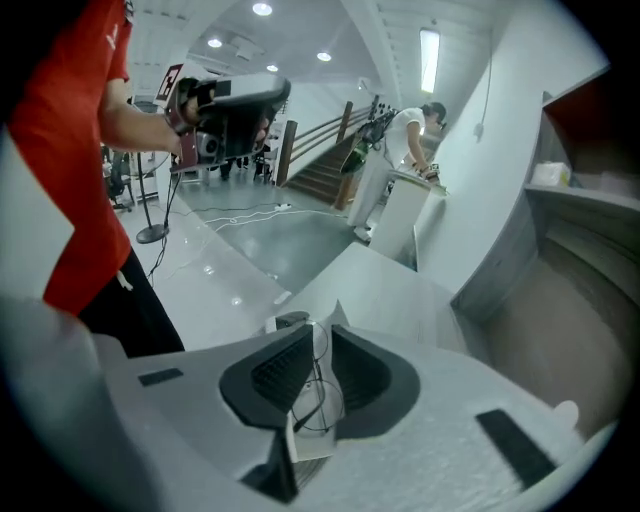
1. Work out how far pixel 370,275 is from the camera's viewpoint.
About 14.2 inches
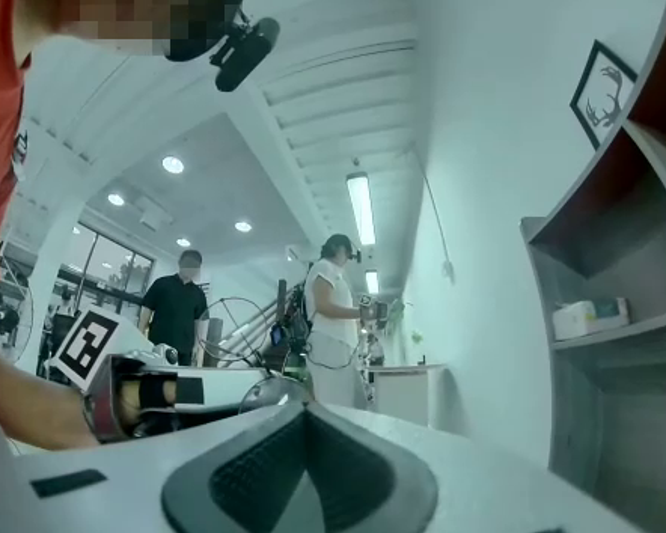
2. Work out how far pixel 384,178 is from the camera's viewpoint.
About 94.4 inches
